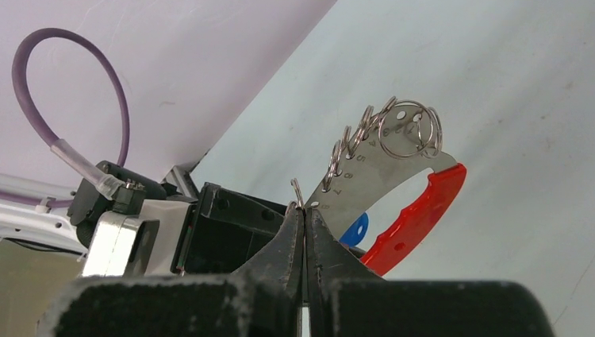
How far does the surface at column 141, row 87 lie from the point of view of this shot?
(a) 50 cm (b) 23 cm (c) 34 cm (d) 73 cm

d

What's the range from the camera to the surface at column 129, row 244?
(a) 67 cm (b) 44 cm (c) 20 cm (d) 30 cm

c

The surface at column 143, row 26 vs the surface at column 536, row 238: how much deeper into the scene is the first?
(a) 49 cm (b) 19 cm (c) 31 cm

c

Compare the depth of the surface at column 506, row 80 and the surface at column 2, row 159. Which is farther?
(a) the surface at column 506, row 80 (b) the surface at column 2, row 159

b

